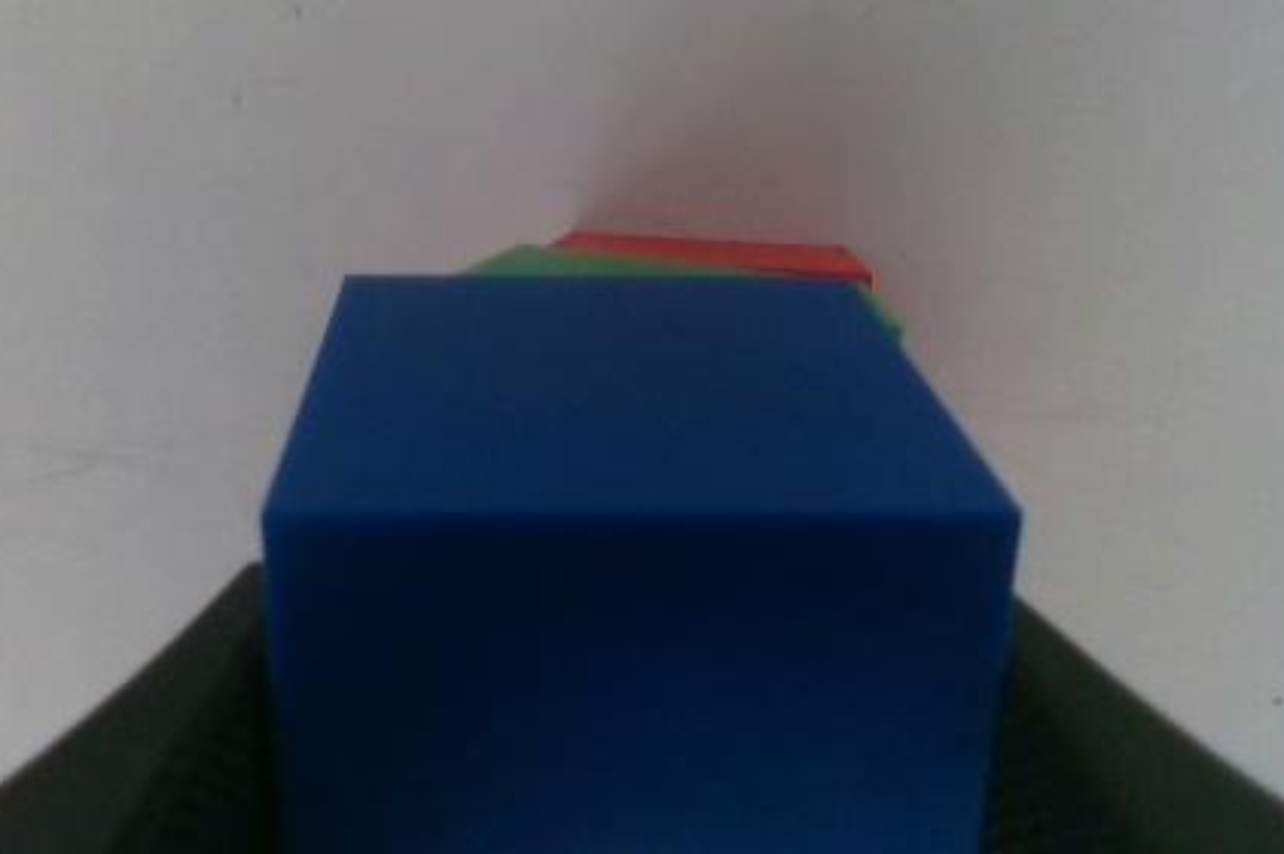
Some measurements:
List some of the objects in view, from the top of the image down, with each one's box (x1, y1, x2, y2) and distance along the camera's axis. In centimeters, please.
- red block: [552, 232, 872, 287]; 23.3 cm
- green block: [464, 244, 903, 342]; 22.3 cm

